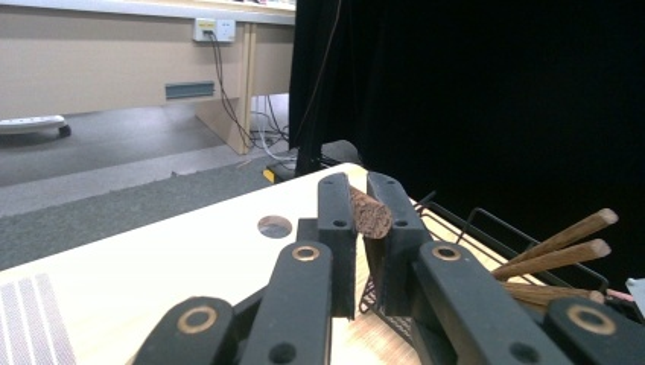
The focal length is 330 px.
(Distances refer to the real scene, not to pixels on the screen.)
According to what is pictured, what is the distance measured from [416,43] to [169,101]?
1.067m

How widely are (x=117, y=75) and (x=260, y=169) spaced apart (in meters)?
0.754

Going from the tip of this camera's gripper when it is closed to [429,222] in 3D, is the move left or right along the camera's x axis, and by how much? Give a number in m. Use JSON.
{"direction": "right", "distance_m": 0.164}

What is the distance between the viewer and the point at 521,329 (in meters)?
0.051

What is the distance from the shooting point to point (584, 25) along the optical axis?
933 millimetres

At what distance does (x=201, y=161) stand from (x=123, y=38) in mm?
663

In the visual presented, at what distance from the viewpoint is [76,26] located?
1.086 metres

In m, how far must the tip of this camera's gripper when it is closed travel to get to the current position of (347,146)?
1.845

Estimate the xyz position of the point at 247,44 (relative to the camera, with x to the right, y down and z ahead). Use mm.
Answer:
(-350, -633, 1511)

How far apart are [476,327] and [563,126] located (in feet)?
4.062

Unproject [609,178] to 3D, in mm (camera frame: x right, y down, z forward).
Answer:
(850, -11, 974)

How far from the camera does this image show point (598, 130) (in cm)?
96.7

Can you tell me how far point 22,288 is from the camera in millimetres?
322

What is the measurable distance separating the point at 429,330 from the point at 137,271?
14.84 inches

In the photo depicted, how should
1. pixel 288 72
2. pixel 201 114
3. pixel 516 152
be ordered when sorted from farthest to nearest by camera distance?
pixel 201 114, pixel 288 72, pixel 516 152

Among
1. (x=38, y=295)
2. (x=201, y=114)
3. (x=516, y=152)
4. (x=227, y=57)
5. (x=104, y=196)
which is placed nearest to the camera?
(x=38, y=295)

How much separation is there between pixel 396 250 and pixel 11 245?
145.0cm

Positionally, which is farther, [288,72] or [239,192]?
[288,72]

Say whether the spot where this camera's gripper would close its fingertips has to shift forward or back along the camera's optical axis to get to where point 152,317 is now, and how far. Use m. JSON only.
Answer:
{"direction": "forward", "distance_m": 0.210}

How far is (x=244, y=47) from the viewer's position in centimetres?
151.5

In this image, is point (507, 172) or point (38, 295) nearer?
point (38, 295)

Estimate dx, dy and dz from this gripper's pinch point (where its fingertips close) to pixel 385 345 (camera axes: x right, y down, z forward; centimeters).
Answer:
(5.5, 16.1, 22.6)

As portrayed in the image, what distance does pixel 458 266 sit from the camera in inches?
2.63

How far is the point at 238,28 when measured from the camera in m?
1.447

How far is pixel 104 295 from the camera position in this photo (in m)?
0.332

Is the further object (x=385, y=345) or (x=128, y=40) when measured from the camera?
(x=128, y=40)

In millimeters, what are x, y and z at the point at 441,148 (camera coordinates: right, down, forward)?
(491, -142, 1366)
